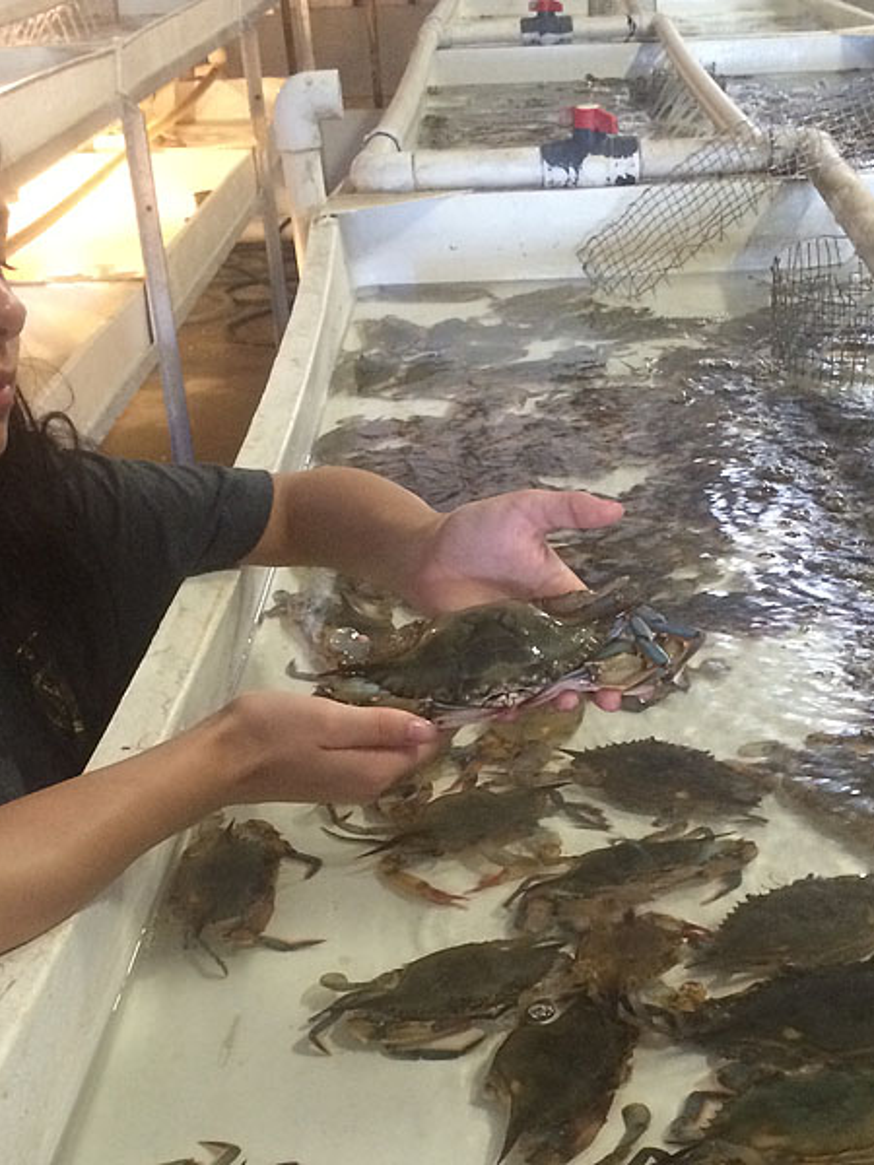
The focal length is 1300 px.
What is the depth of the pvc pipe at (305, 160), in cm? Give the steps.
Edges: (337, 72), (299, 272)
Real span ≈ 26.0 cm
Span in pixels = √((337 − 299)² + (272 − 72)²) = 204 px
Distance = focal length × real span ÷ span in pixels = 1300 × 26.0 ÷ 204 = 165.7 cm
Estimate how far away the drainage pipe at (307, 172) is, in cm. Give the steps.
Edges: (299, 72), (299, 273)
Real span ≈ 25.5 cm
Span in pixels = 273 − 72 = 201 px
Distance = focal length × real span ÷ span in pixels = 1300 × 25.5 ÷ 201 = 164.9 cm
